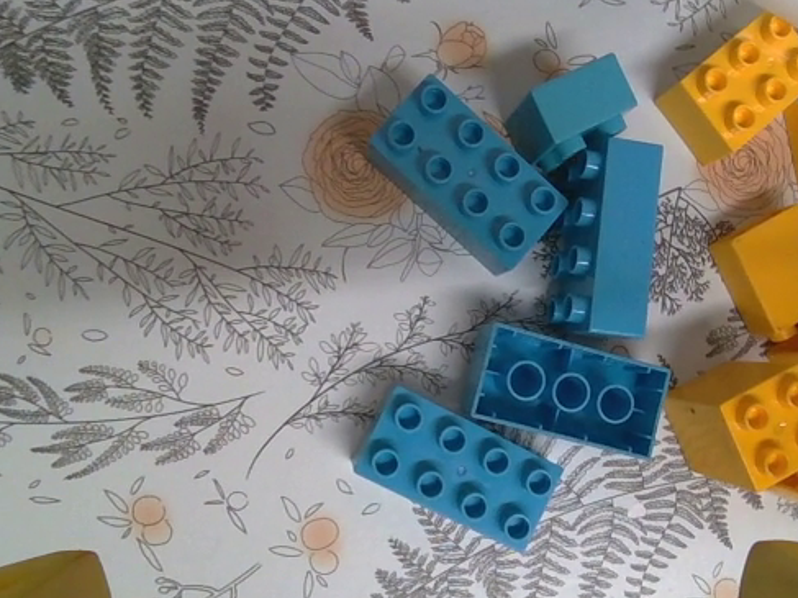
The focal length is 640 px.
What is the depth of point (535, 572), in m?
0.232
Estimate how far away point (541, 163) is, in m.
0.225
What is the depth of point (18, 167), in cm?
21.0
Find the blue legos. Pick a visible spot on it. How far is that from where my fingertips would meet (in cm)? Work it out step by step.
Where the fingertips would meet: pixel (424, 575), depth ≈ 9.4 cm
Blue legos: pixel (467, 172), depth ≈ 21.0 cm
Forward = object depth - fingertip depth = 21.0 - 9.4 = 11.6 cm
Right of the fingertips ≈ 1.7 cm
Down from the fingertips ≈ -9.0 cm
Distance = sqrt(forward^2 + right^2 + down^2) = sqrt(11.6^2 + 1.7^2 + (-9.0)^2) = 14.8 cm
